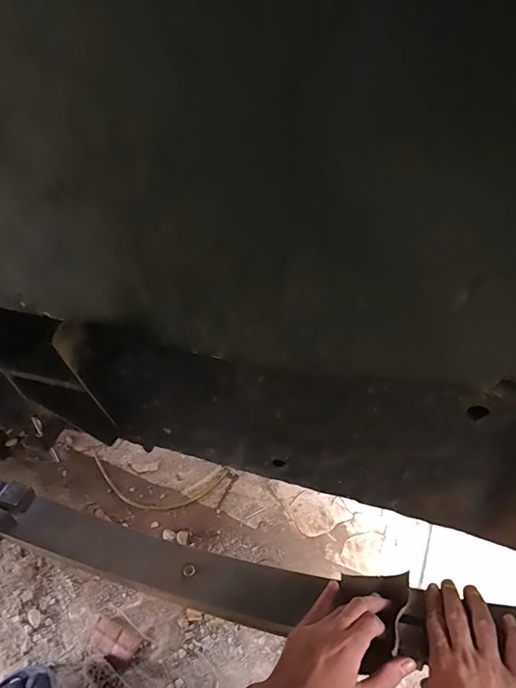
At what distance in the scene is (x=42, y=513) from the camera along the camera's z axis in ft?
1.61

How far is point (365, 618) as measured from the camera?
0.34m

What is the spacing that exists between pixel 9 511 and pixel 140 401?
1.295ft

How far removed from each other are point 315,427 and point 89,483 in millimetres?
741

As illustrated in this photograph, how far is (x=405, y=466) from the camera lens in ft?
0.66

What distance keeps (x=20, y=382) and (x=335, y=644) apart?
1.078ft

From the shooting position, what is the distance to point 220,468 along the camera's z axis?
0.86 metres

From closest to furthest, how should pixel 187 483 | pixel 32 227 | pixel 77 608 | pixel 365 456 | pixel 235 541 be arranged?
1. pixel 32 227
2. pixel 365 456
3. pixel 77 608
4. pixel 235 541
5. pixel 187 483

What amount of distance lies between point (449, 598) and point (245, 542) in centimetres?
43.9

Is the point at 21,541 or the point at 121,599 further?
the point at 121,599

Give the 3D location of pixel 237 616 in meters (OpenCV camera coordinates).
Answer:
(-0.023, 0.317, 0.417)

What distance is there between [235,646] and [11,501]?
40.5 cm

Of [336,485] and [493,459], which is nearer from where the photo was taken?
[493,459]

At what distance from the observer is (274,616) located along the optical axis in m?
0.41

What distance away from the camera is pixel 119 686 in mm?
479

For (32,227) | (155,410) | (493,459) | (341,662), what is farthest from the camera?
(341,662)

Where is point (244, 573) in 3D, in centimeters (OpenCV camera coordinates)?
(-1.6, 27.9, 44.6)

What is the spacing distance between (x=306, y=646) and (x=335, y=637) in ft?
0.09

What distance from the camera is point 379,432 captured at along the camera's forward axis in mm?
191

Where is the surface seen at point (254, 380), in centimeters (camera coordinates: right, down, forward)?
(-0.2, 2.1, 19.3)

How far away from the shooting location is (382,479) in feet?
0.69

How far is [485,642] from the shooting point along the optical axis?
0.32 m

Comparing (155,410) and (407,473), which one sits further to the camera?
(155,410)
